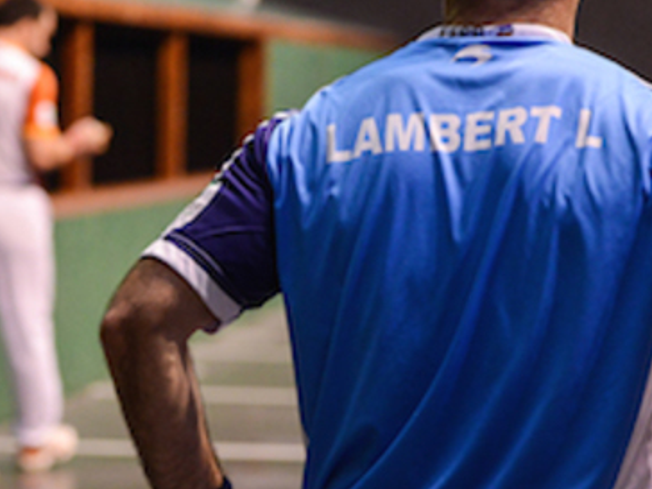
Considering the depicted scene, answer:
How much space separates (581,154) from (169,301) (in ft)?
1.79

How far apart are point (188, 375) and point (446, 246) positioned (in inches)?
20.9

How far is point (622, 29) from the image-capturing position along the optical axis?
34.9 metres

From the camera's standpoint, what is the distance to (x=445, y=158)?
4.07 meters

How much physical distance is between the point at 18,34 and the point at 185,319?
1025 cm

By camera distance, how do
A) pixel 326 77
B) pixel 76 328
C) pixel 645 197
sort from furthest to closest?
pixel 326 77 > pixel 76 328 > pixel 645 197

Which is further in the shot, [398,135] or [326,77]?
[326,77]

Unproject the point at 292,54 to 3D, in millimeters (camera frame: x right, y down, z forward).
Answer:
(-236, -1353, 27422)

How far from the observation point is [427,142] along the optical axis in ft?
13.4

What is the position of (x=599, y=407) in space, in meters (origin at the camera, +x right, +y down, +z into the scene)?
(0.29, 0.17, 4.07)

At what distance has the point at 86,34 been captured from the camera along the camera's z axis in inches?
743

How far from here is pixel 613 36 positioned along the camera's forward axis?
34.9 meters

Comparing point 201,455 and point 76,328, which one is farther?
point 76,328

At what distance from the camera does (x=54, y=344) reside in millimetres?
18764

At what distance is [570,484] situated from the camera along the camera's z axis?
408 cm

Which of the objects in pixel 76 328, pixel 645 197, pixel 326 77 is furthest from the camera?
pixel 326 77

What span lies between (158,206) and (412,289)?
1804 centimetres

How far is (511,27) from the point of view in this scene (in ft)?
13.8

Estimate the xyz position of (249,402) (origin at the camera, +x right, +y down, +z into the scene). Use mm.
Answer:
(-379, 786, 19168)

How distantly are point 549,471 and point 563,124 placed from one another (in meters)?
0.37

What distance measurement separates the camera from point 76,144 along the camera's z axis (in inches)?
586

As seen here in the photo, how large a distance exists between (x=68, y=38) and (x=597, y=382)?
14.8 metres

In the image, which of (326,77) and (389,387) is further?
(326,77)
